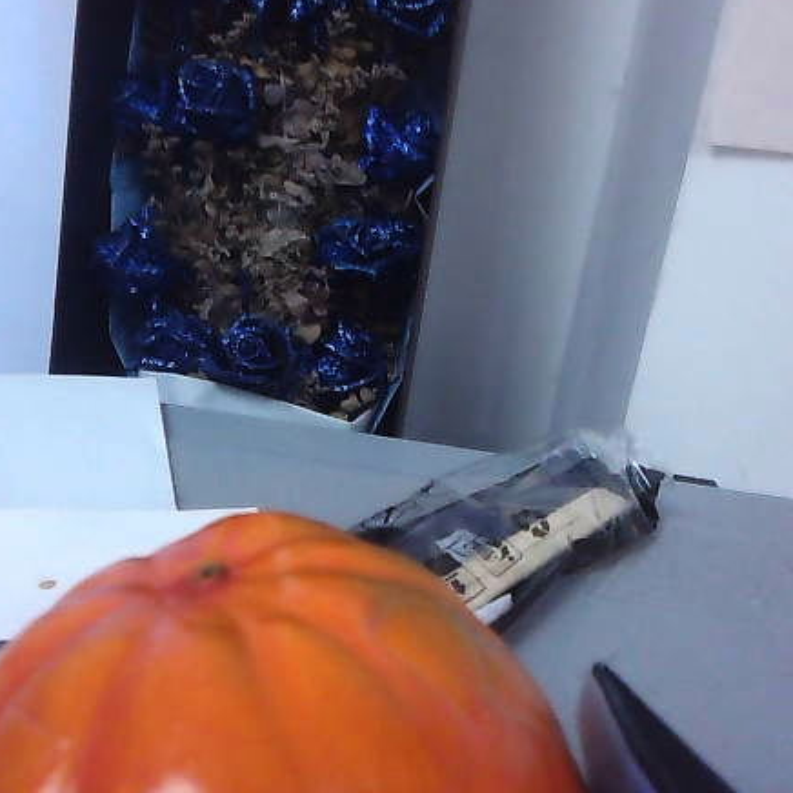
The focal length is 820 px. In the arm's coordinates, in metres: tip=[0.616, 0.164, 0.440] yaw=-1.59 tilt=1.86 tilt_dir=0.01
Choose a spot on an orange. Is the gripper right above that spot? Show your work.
Orange: at (259, 666)
Going straight down, the gripper lands at: (262, 675)
Error right in the image: about 0.000 m
Error up in the image: about -0.015 m
Image right, in the arm's axes = (cos(yaw), sin(yaw)) = (cos(-1.59), sin(-1.59)) = (-0.019, -1.000)
Image up, in the arm's axes = (-sin(yaw), cos(yaw)) = (1.000, -0.019)
Move = error right * image right + error up * image up = 0.000 * (-0.019, -1.000) + (-0.015) * (1.000, -0.019) = (-0.015, 0.000) m
Goal = tip + move = (0.616, 0.164) + (-0.015, 0.000) = (0.601, 0.164) m
Distance to move = sqrt((-0.015)^2 + 0.000^2) = 0.015 m
Lined up (within 0.02 m)? 0.015 < 0.02, so yes
